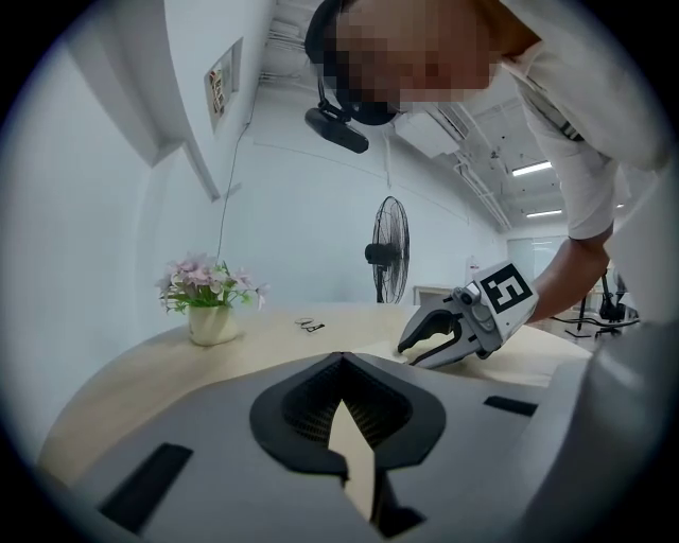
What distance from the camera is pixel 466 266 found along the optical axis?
2.60 metres

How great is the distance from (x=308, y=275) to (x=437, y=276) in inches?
78.70

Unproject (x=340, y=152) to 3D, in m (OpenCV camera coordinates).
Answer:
(0.025, -1.362, 1.570)

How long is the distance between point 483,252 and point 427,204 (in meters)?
2.38

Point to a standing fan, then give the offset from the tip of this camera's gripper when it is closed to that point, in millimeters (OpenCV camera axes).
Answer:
[389,256], offset (336, -156, 912)

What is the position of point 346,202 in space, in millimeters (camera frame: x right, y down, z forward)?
(90, -734, 1599)

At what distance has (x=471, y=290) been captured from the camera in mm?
184

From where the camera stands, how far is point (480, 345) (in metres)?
0.15

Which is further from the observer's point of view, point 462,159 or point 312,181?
point 462,159

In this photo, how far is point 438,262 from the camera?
7.401 ft

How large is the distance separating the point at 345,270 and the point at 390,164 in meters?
1.63

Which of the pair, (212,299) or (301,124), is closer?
(212,299)

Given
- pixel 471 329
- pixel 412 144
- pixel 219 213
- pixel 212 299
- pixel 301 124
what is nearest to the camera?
pixel 471 329

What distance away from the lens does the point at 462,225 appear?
2.60 metres

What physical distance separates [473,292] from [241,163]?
1731mm

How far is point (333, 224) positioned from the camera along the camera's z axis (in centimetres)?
153.4

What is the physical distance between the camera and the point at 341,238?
1567 mm

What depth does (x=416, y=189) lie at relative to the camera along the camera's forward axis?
2077 millimetres
